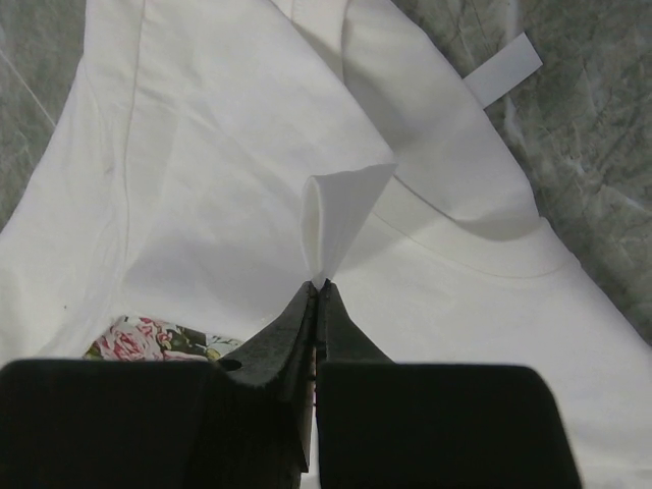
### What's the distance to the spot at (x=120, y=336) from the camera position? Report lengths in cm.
Approximately 33.0 centimeters.

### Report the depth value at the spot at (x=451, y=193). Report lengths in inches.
Estimated at 7.4 inches.

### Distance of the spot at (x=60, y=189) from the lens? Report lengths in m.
The camera is 0.274 meters from the spot at (x=60, y=189).

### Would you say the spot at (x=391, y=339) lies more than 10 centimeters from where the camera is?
yes

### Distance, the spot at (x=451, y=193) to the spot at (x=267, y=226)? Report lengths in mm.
Close to 111 millimeters.

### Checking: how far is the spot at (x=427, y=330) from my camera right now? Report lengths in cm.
That's 23.2 centimeters.

